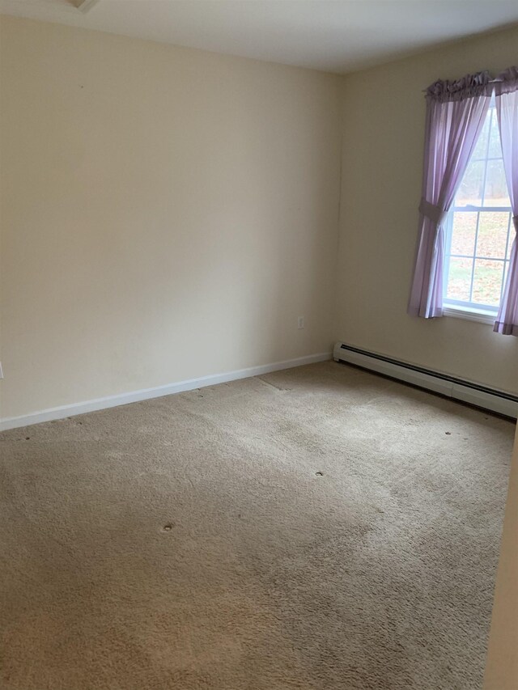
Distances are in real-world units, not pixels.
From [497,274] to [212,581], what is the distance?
2904 mm

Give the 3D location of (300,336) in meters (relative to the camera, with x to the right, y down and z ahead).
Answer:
(0.38, -0.08, 4.94)

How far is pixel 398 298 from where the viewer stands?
14.8ft

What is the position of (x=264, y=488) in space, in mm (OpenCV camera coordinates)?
(28, 756, 2867)

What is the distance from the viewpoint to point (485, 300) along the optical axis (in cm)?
397

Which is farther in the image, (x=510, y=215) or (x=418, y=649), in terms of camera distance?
(x=510, y=215)

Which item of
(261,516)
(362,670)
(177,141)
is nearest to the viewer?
(362,670)

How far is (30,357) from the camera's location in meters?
3.57

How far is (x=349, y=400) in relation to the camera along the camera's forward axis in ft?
13.6

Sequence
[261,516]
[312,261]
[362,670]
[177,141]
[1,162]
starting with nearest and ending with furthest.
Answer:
[362,670] → [261,516] → [1,162] → [177,141] → [312,261]

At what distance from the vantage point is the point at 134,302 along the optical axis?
3938mm

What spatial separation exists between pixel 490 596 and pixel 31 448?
2.57 meters

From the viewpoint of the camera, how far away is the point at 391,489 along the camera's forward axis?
9.42ft

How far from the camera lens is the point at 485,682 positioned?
1273 millimetres

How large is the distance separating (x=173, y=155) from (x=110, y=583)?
2.87m

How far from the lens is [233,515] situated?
262 centimetres

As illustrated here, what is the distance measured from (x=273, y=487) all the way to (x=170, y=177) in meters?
2.32

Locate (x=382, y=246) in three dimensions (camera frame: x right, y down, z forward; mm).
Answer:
(1036, -829, 4586)

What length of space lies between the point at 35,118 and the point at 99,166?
0.47 meters

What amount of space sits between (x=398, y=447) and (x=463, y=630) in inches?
57.9

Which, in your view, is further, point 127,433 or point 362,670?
point 127,433

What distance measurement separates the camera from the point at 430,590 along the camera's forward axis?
2141 millimetres

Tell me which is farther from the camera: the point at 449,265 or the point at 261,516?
the point at 449,265
